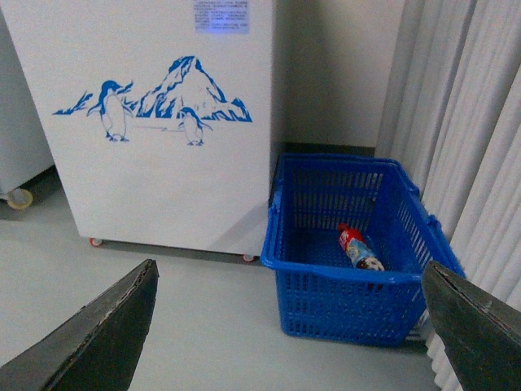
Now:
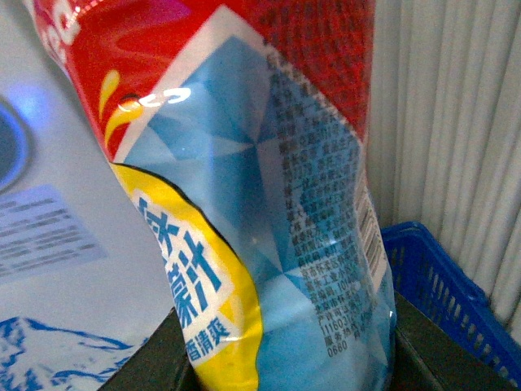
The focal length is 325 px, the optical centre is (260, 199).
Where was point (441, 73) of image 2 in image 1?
out of view
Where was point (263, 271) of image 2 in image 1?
out of view
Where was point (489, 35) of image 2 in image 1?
out of view
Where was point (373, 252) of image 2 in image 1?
moved
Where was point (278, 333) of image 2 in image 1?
out of view
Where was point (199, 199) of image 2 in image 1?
out of view
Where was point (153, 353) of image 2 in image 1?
on the gripper
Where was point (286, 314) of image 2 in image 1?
out of view
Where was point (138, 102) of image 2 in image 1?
out of view
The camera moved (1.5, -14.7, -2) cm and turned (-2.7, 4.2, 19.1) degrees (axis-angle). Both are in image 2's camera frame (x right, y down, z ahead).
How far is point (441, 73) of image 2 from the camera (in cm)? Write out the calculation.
Match in image 1: out of view, so can't triangulate
Depth by eye ≈ 43.5 cm
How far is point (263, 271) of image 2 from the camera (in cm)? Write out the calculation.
Match in image 1: out of view, so can't triangulate
Depth by eye ≈ 6.1 cm
